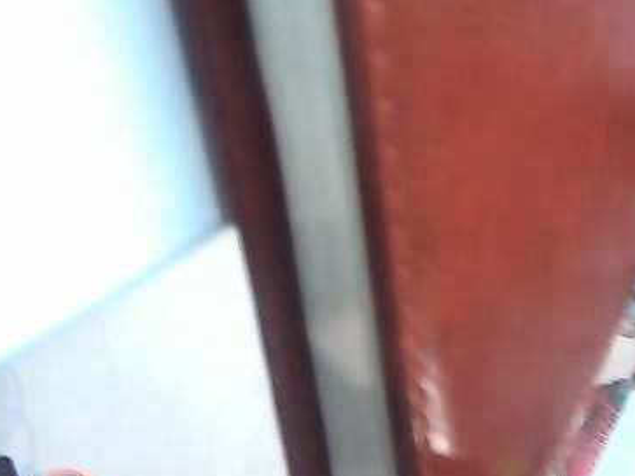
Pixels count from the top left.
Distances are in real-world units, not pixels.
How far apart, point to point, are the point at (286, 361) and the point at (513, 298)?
3.2 centimeters
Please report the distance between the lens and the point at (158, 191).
7.8 centimeters
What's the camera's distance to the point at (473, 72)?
8.0 centimeters
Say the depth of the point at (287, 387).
8.9 centimeters
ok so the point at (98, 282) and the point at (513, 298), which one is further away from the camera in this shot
The point at (513, 298)
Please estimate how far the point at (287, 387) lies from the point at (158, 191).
2.6 centimeters
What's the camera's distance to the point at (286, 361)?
8.8 centimeters
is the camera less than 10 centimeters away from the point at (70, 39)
Yes
